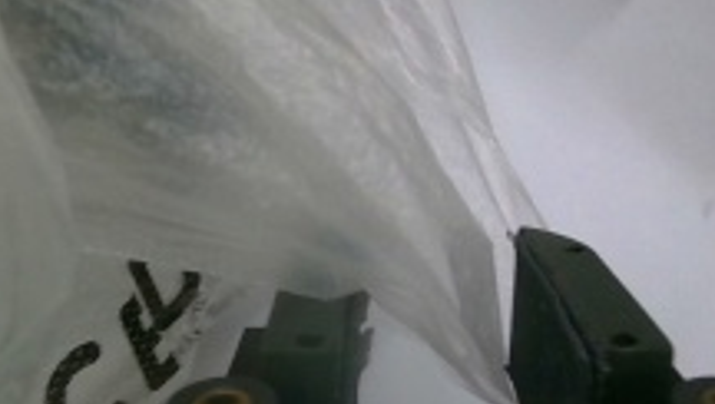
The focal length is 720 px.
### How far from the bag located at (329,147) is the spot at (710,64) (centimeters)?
About 16.0 centimeters

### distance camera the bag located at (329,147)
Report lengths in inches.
About 3.9 inches

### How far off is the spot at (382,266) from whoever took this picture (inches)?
About 3.9 inches

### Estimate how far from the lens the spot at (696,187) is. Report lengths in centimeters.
About 18.7 centimeters

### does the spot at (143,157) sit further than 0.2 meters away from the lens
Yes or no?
No

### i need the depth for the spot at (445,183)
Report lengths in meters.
About 0.106 meters

